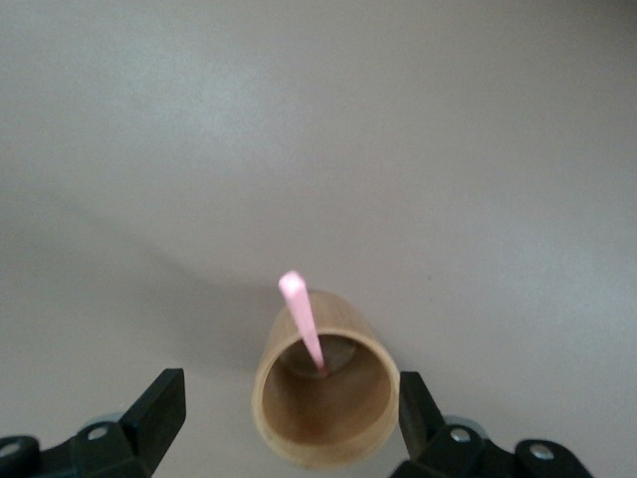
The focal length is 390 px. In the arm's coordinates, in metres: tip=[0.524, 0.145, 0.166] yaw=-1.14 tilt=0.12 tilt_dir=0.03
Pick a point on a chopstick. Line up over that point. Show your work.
Chopstick: at (305, 323)
Going straight down, the gripper lands at: (296, 348)
Gap right in the image: about 0.004 m
Gap up in the image: about 0.023 m
Image right, in the arm's axes = (cos(yaw), sin(yaw)) = (cos(-1.14), sin(-1.14)) = (0.418, -0.909)
Image up, in the arm's axes = (-sin(yaw), cos(yaw)) = (0.909, 0.418)
Move = gap right * image right + gap up * image up = 0.004 * (0.418, -0.909) + 0.023 * (0.909, 0.418) = (0.023, 0.006) m
New position = tip + move = (0.524, 0.145) + (0.023, 0.006) = (0.547, 0.151) m
Distance to move = sqrt(0.023^2 + 0.006^2) = 0.024 m
Lined up already (within 0.02 m)? 0.024 >= 0.02, so no
